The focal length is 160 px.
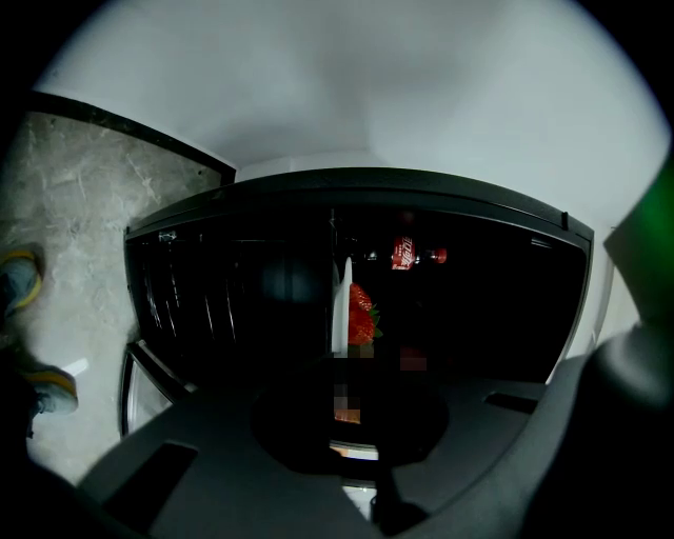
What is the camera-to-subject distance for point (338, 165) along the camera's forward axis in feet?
1.706

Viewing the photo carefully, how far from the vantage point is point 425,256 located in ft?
0.777
